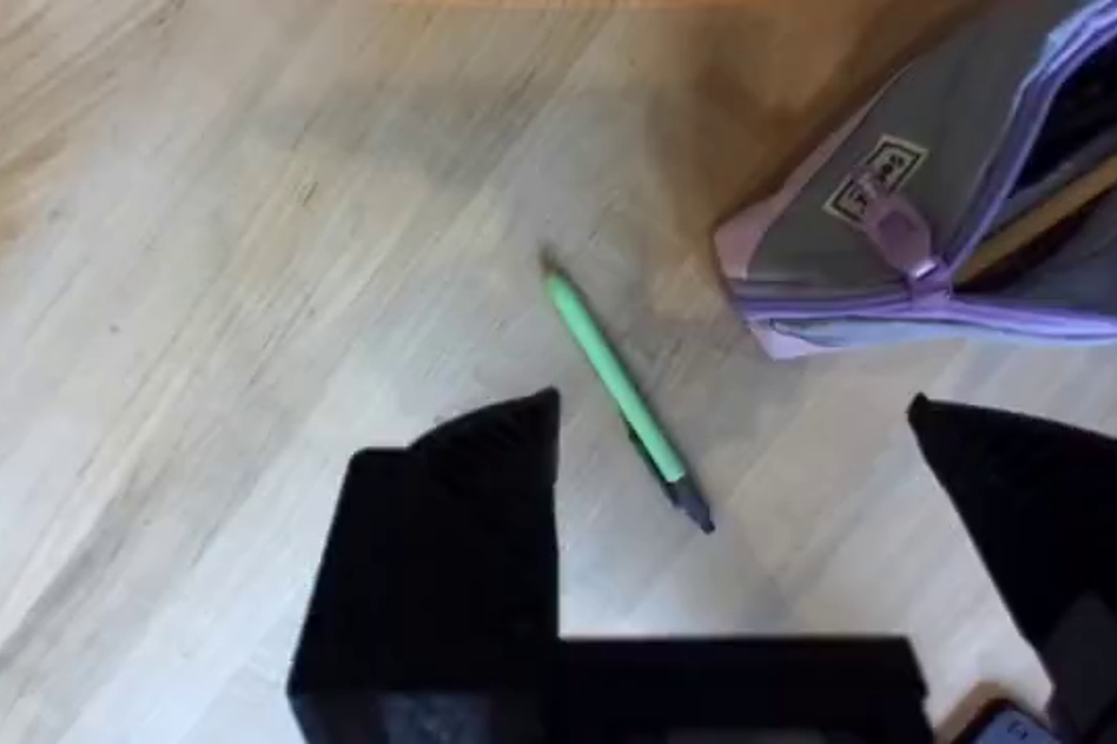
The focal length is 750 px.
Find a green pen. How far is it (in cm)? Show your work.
Location: (625, 399)
Opposite edges: (542, 261), (709, 532)
Span in pixels = √((709 - 542)² + (532 - 261)²) = 318 px
Real span ≈ 15.2 cm
Depth = focal length × real span / span in pixels = 750 × 15.2 / 318 = 35.8 cm
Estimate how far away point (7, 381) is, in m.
0.32
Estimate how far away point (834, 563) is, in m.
0.38
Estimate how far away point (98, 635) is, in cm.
34.6
